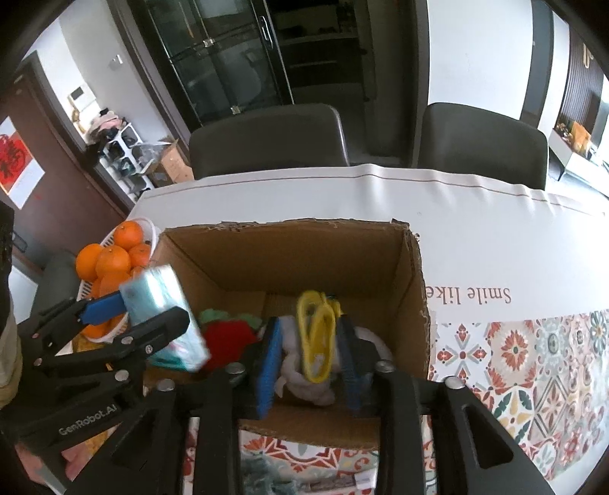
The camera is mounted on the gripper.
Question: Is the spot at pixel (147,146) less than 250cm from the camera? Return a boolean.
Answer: true

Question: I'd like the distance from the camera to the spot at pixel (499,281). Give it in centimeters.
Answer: 25.9cm

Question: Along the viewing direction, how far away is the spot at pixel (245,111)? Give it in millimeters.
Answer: 1204mm

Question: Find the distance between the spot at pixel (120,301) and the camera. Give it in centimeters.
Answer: 13.7cm

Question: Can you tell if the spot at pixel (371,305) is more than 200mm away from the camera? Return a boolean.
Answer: true

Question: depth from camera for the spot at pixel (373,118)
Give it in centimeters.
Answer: 125.1cm

